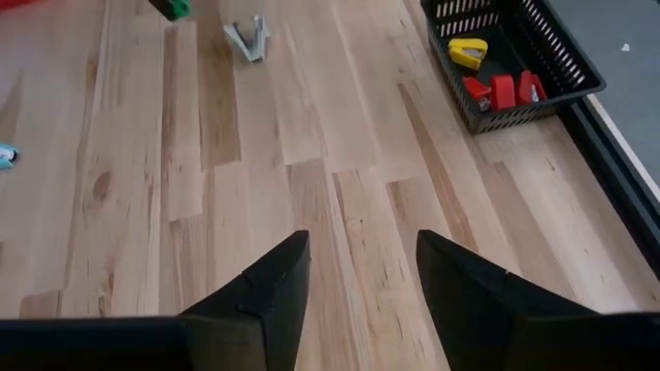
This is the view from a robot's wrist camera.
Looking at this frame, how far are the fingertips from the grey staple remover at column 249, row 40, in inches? ~15.2 inches.
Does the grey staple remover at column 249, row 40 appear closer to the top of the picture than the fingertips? Yes.
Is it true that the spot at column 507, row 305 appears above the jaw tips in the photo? No.
